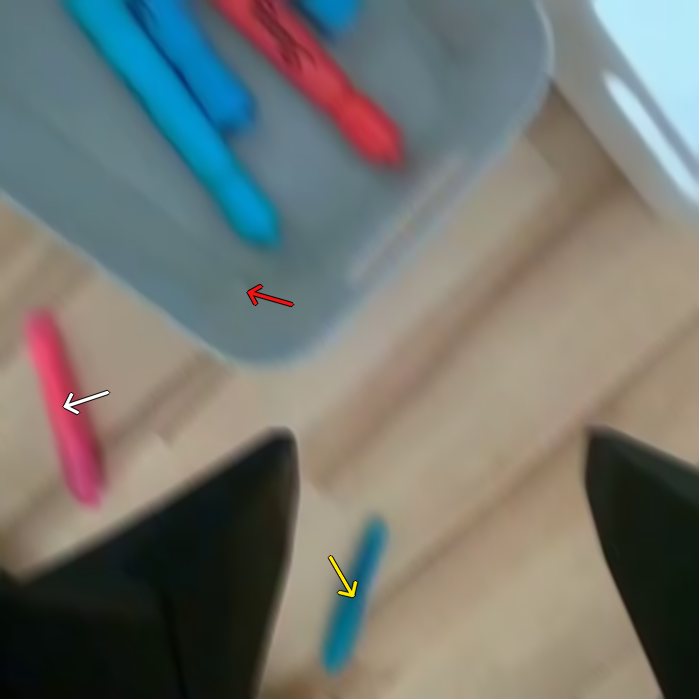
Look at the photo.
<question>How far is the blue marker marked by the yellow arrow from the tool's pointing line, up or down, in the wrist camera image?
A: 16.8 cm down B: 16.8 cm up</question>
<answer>A</answer>
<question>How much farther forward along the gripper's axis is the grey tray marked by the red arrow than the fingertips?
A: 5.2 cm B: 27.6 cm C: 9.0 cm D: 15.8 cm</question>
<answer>D</answer>
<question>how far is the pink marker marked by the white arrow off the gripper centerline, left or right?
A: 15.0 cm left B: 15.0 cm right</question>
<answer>A</answer>
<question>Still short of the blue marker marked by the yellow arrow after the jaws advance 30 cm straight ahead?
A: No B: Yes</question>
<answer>A</answer>
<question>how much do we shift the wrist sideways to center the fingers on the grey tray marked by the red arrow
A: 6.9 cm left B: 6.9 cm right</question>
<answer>A</answer>
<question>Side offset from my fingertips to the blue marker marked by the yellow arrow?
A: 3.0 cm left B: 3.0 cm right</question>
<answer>A</answer>
